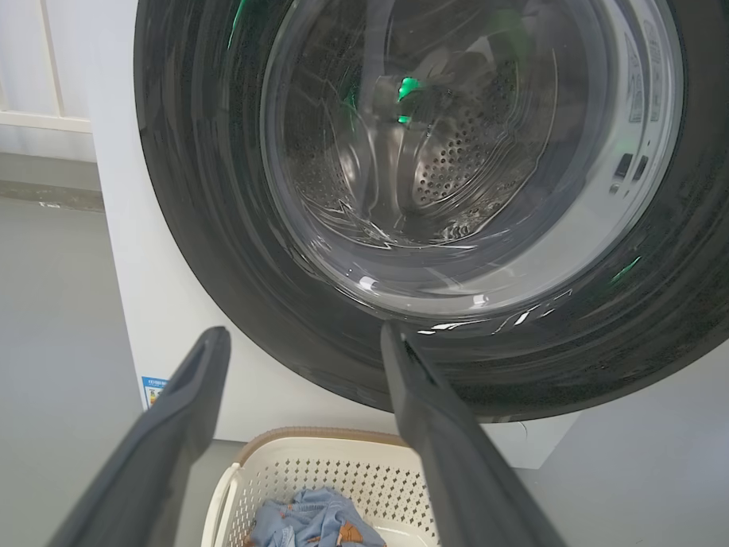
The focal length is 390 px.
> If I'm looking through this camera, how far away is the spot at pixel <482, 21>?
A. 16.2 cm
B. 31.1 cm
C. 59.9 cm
B
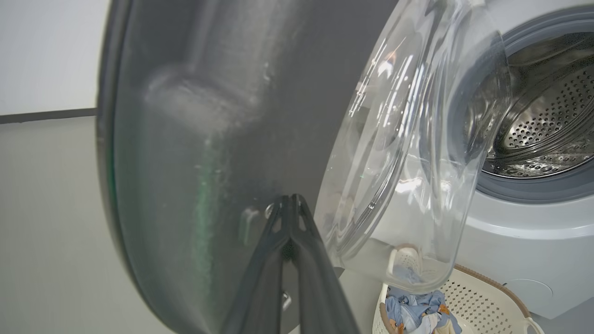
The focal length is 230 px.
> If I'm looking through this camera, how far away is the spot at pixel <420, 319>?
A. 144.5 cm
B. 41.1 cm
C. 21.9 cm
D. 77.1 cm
B
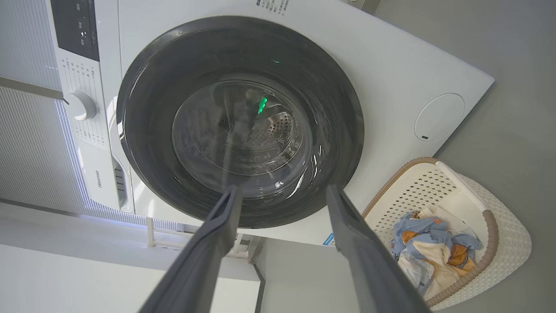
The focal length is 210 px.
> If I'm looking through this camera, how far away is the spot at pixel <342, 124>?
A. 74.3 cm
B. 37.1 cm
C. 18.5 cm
B
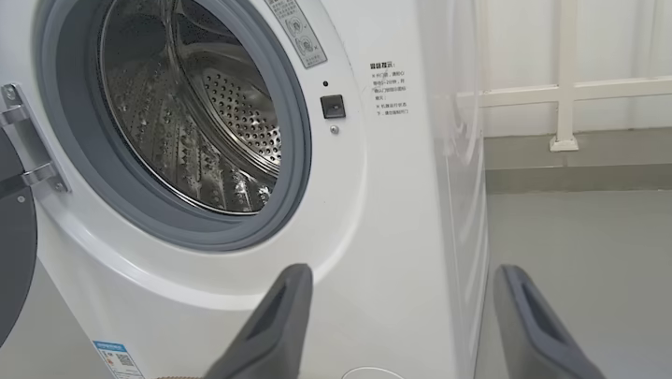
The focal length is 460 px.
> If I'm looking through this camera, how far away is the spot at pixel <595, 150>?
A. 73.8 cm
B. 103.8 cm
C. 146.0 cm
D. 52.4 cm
B
